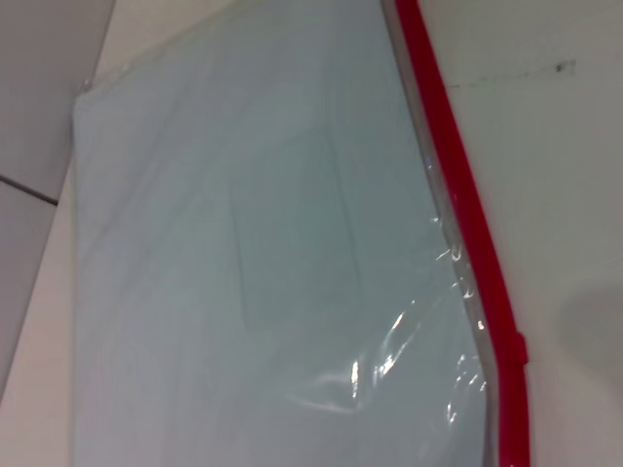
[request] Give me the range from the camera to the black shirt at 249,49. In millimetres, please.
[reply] no black shirt in view
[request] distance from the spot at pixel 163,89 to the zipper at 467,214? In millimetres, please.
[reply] 225
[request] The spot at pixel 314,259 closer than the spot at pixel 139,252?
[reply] yes
